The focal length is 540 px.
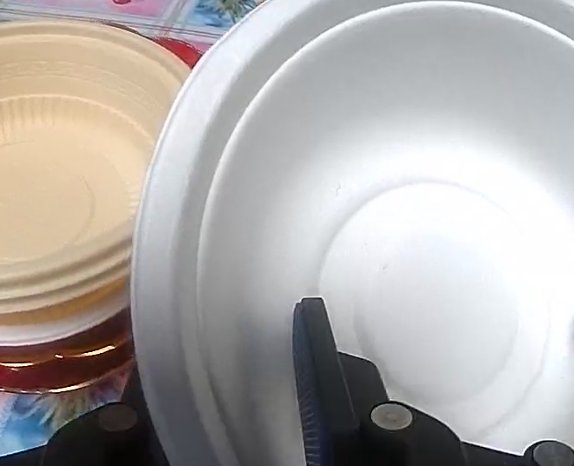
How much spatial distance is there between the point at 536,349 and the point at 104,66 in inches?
7.59

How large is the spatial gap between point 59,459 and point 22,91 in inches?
7.49

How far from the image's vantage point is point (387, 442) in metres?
0.077

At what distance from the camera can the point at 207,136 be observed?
0.097 meters

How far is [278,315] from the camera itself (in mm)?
126

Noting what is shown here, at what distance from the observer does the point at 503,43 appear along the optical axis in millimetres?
123

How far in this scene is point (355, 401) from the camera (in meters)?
0.089

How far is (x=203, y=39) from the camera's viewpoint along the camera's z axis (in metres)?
0.331

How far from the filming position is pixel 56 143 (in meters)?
0.212

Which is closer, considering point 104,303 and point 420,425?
point 420,425

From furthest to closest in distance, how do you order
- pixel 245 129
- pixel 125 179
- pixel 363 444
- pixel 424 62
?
pixel 125 179
pixel 424 62
pixel 245 129
pixel 363 444

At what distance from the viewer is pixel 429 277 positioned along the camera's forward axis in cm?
14.2

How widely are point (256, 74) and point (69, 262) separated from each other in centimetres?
6.7

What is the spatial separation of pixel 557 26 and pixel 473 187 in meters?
0.051

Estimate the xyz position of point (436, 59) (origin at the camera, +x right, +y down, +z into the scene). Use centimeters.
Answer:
(3.8, -4.3, 12.6)

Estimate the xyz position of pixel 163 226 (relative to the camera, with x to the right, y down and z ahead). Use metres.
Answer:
(-0.021, -0.001, 0.091)

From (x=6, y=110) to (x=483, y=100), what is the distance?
194mm

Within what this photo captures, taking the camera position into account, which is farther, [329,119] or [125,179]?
[125,179]

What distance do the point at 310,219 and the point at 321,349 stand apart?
0.135 feet

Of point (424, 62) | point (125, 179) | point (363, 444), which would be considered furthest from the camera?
point (125, 179)

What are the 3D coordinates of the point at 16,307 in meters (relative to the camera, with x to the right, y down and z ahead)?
(-0.069, 0.021, 0.125)

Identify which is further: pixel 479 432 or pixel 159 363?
pixel 479 432

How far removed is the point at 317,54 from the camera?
4.44 inches
